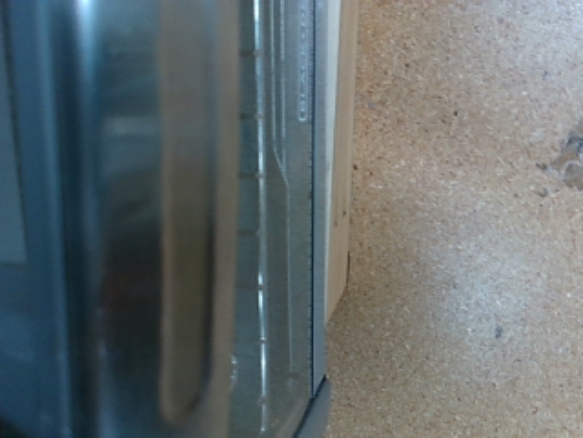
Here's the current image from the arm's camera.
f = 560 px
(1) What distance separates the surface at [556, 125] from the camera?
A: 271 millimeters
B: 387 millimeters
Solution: A
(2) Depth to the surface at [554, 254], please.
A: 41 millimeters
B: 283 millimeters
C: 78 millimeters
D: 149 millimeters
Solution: B
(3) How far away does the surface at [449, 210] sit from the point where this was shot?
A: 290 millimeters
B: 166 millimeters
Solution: A
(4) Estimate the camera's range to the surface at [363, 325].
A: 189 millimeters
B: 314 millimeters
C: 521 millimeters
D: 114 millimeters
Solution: B
